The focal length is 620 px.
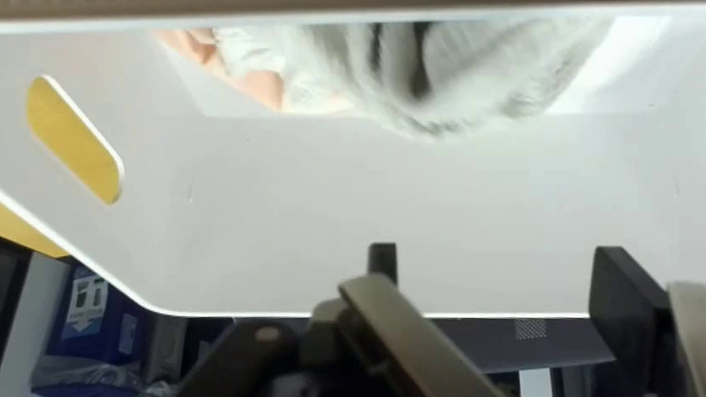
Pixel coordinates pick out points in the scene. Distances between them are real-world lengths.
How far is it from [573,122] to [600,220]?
0.080 metres

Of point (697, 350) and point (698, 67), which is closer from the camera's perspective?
point (697, 350)

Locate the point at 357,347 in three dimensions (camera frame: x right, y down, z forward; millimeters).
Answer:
(1, 27, 114)

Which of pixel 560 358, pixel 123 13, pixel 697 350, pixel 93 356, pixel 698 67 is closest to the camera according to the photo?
pixel 697 350

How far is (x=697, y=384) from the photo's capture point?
94 mm

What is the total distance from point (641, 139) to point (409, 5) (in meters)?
0.341

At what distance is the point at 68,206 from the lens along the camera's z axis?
32.3cm

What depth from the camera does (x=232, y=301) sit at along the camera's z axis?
0.441m

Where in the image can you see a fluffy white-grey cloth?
[467, 71]

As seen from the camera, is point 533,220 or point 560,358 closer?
point 533,220

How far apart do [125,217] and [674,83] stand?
37.5 centimetres

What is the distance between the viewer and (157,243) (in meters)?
0.419

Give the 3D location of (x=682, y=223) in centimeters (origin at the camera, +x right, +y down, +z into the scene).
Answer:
(22.9, 1.7, 42.0)

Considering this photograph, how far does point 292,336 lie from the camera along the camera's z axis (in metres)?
0.115

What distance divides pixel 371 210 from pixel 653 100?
219mm

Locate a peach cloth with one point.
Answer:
[258,86]

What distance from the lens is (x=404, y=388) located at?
0.094 meters

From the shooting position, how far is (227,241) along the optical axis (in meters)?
0.453

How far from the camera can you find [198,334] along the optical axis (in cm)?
368.0
